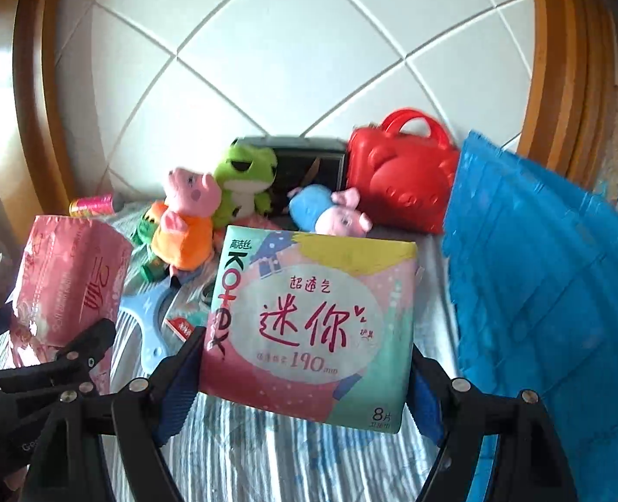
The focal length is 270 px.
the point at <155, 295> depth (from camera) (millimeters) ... 419
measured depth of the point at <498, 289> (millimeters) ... 235
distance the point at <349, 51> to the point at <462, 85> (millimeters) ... 343
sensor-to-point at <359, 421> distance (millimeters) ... 74
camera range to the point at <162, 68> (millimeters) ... 505
